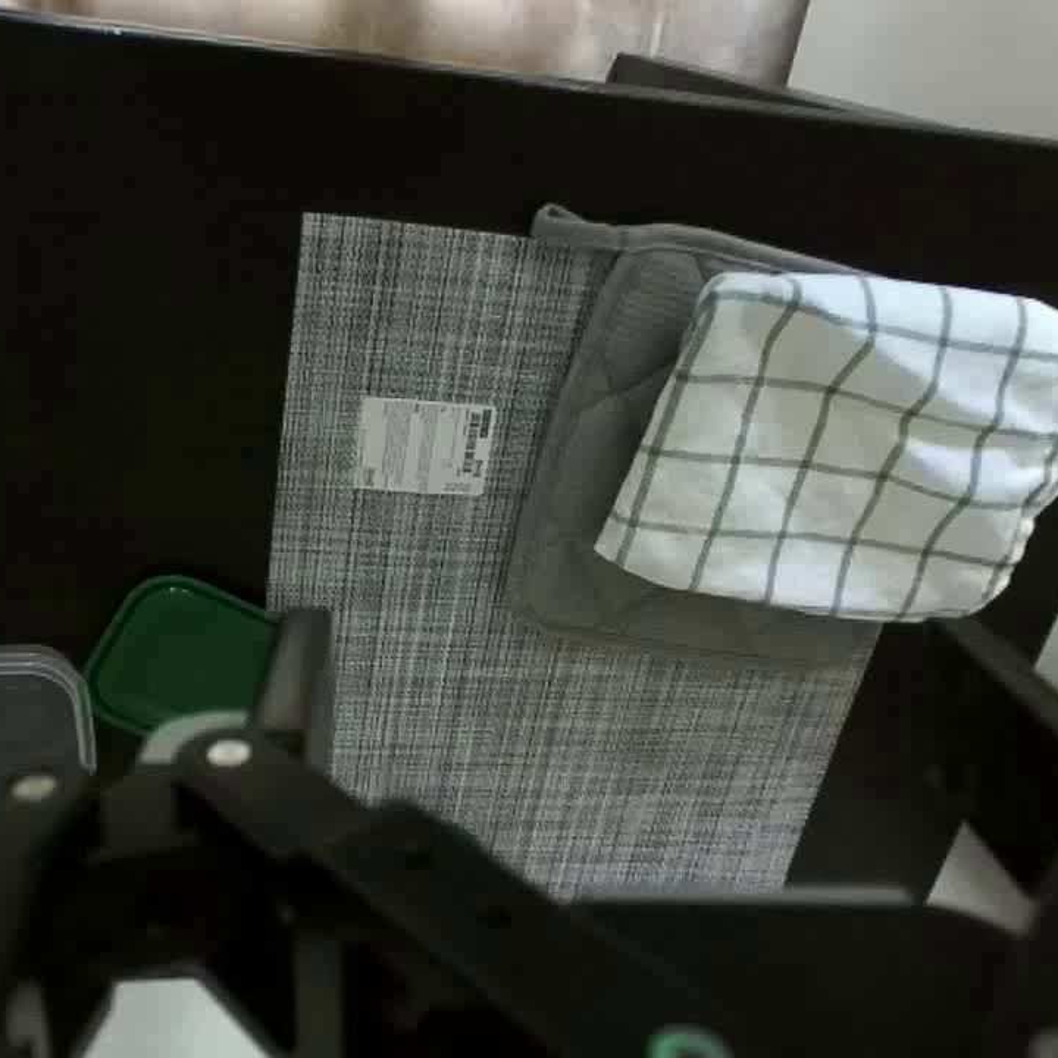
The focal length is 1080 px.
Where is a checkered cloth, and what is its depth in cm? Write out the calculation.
Pixel: (885, 409)
Edge pixels: (842, 616), (903, 282)
Size in pixels = √((903 − 842)² + (616 − 282)²) = 340 px
Physical size ≈ 16.1 cm
Depth = focal length × physical size / size in pixels = 1080 × 16.1 / 340 = 51.1 cm
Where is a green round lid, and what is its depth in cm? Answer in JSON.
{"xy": [180, 656], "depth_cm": 51.8}
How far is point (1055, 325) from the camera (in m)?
0.473
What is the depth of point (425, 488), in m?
0.498
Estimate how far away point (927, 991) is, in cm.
8.5
